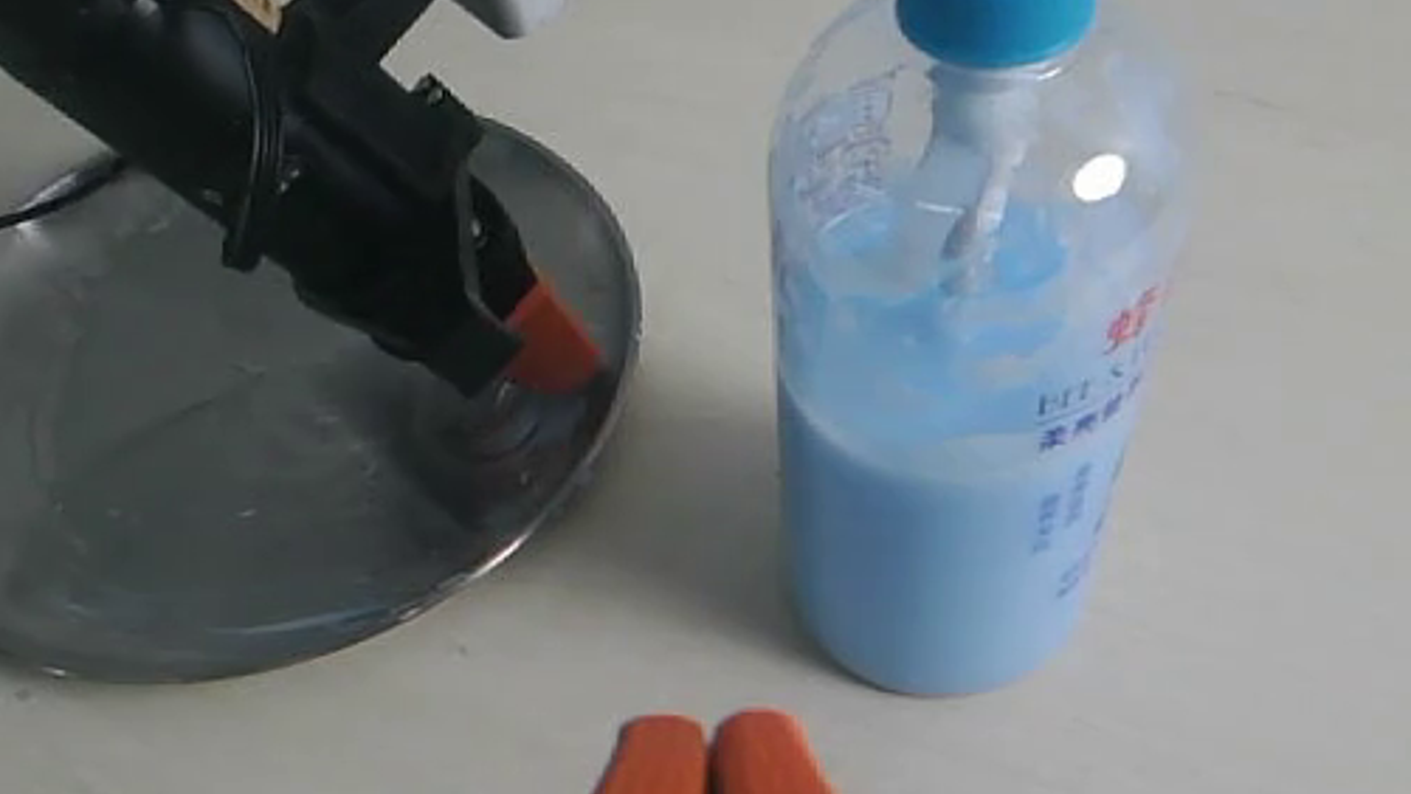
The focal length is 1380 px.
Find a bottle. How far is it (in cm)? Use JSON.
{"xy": [978, 378], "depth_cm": 28.1}
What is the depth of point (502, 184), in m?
0.517
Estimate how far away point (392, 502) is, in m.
0.442
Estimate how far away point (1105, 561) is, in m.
0.413
